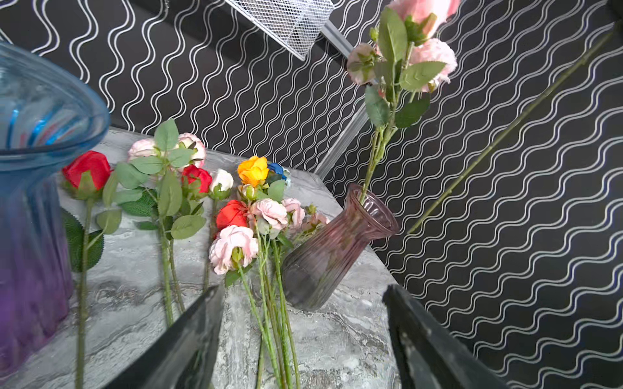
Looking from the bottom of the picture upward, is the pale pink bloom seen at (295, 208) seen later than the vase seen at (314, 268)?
Yes

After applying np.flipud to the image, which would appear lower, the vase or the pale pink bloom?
The pale pink bloom

